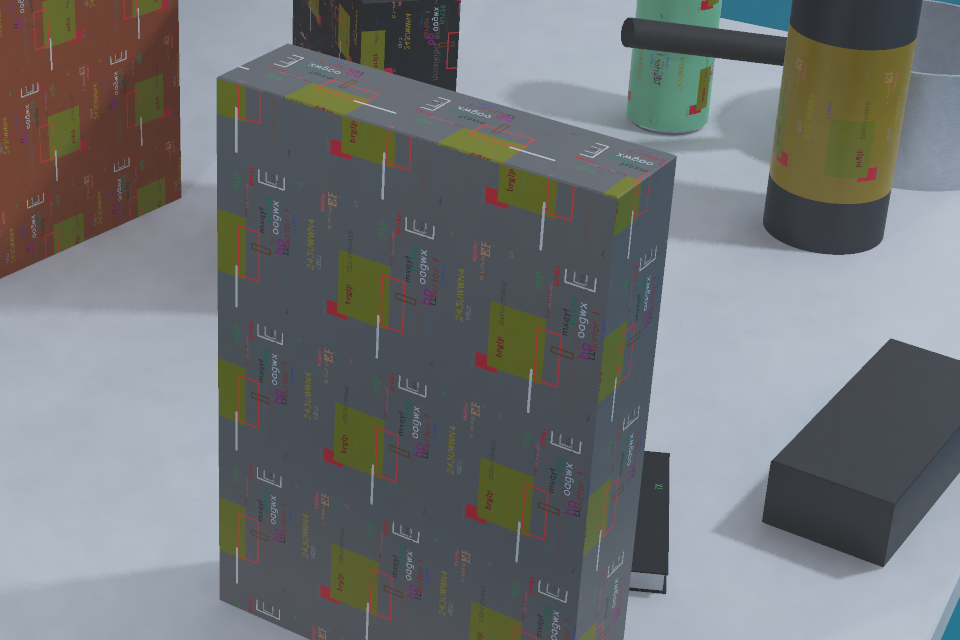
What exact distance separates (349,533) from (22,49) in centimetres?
47.6

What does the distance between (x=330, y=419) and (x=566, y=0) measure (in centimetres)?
99.7

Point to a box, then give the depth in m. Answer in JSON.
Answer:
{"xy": [429, 357], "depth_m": 0.931}

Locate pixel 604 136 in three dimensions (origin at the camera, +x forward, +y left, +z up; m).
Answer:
(0.897, -0.054, 0.080)

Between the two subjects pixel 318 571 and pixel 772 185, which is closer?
pixel 318 571

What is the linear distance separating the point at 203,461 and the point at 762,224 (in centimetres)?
50.7

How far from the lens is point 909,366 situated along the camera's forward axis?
4.089 feet

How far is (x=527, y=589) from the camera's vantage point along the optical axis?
95.4cm

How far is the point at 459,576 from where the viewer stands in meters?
0.974

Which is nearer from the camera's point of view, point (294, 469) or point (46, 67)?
point (294, 469)

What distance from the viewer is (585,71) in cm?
175.1

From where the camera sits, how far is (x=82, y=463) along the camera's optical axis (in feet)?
3.869

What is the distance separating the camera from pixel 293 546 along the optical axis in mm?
1027

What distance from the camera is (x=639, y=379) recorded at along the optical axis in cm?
92.4

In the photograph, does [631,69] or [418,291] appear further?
[631,69]

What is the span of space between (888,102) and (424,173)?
61.7 centimetres

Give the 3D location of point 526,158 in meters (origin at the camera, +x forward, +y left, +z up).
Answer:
(0.872, -0.020, 0.068)

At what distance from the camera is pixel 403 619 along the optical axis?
1.006 metres
